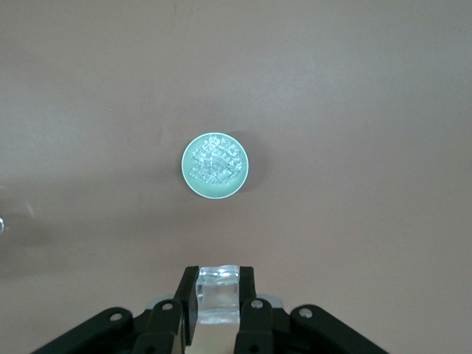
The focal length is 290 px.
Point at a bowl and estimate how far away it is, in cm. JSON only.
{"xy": [216, 192], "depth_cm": 59.4}
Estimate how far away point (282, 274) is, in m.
0.67
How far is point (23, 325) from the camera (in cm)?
71.5
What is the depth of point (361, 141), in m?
0.60
